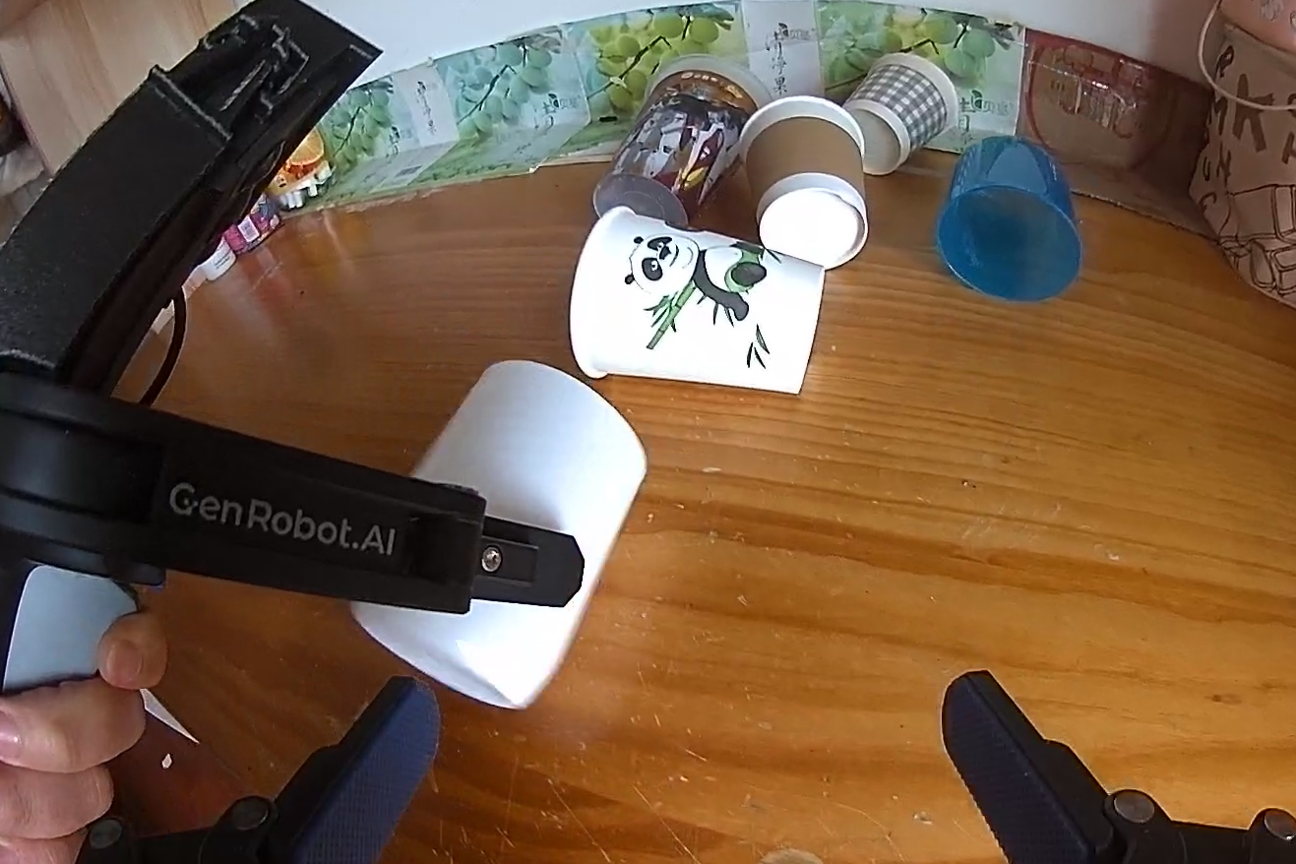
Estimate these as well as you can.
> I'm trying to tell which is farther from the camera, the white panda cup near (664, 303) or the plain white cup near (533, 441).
white panda cup
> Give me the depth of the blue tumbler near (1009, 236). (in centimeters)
25.4
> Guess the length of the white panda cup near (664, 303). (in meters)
0.087
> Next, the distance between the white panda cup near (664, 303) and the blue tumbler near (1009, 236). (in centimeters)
18.6
